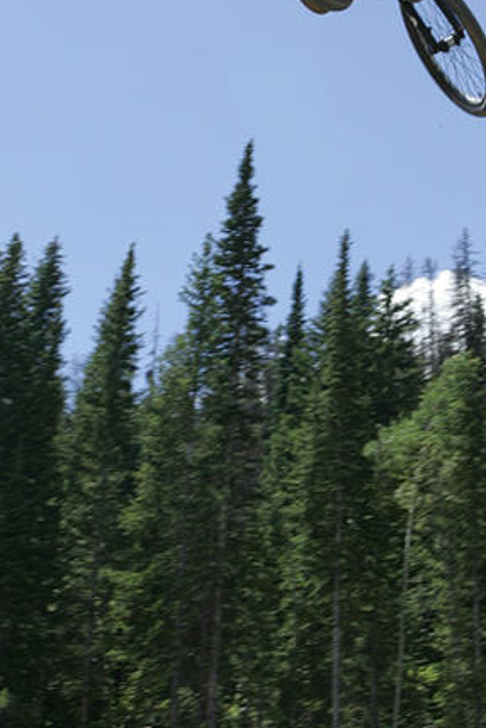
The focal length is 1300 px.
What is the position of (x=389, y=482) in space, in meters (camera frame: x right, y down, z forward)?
(4.50, 3.64, 39.73)

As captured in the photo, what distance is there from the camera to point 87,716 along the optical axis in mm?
37938

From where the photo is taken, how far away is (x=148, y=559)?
36871mm

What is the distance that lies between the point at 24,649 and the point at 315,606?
27.7 ft

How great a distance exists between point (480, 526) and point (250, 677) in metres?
7.49

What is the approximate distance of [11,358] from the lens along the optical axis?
42.5 m

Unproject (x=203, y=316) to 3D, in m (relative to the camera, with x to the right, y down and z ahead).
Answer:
(-1.16, -1.40, 38.39)

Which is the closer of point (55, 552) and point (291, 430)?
point (55, 552)

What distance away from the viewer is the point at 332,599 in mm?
33601

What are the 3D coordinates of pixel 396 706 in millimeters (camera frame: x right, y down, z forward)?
(4297, 9554, 36387)

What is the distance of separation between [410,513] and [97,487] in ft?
33.2

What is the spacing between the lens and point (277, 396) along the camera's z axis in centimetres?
6352

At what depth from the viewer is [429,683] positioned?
38.4m

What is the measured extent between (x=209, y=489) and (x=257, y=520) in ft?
5.87

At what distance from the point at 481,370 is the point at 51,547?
46.2 feet

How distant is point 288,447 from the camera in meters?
45.2

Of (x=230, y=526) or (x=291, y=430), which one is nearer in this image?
(x=230, y=526)

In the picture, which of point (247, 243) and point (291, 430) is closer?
point (247, 243)

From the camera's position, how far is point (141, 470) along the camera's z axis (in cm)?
3797

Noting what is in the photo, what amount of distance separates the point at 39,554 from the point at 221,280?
9.57 metres

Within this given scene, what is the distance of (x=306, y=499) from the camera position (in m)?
34.0
